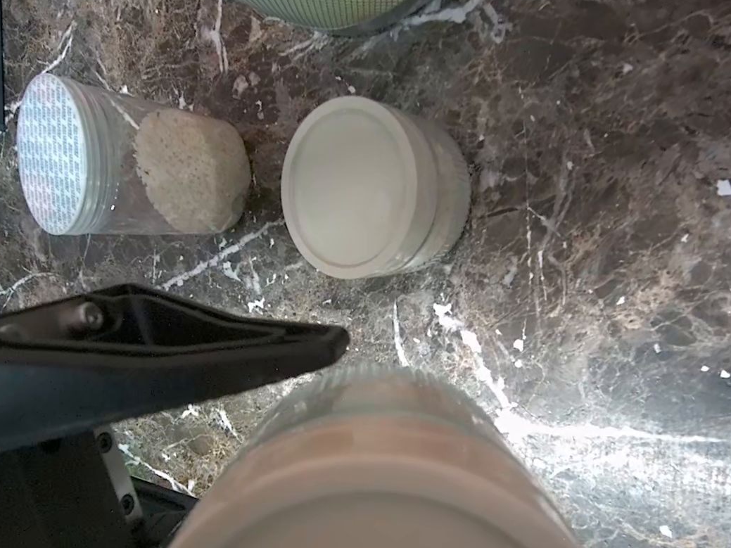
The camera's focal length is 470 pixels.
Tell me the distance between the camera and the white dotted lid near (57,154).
279 millimetres
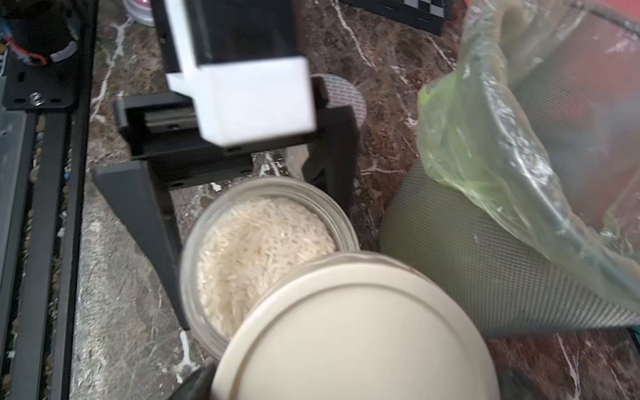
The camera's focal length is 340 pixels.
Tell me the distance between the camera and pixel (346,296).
89 millimetres
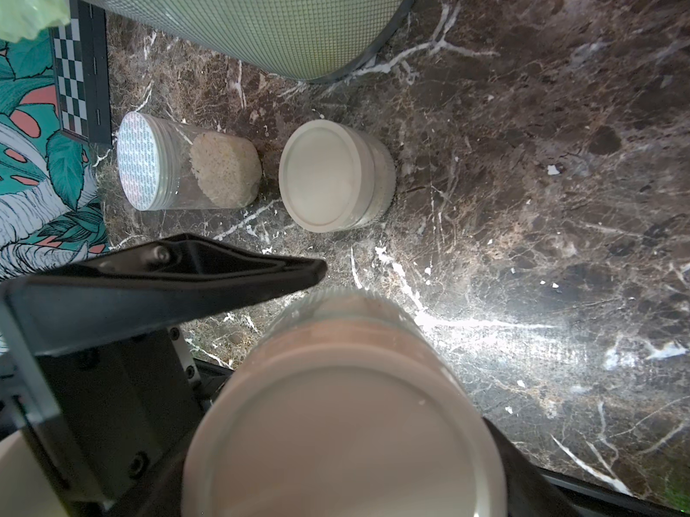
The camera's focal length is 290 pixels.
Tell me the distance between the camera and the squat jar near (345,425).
65 millimetres
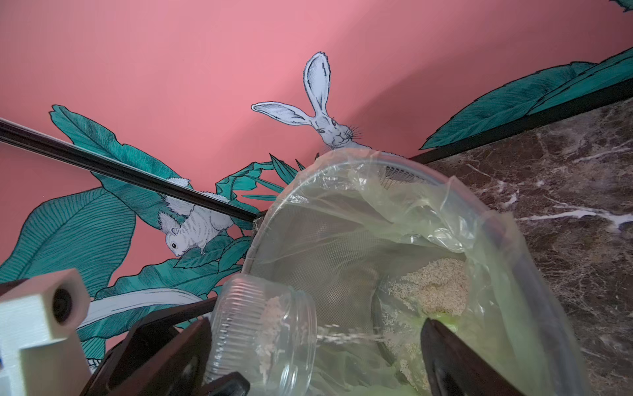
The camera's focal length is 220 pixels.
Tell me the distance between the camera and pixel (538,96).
338 millimetres
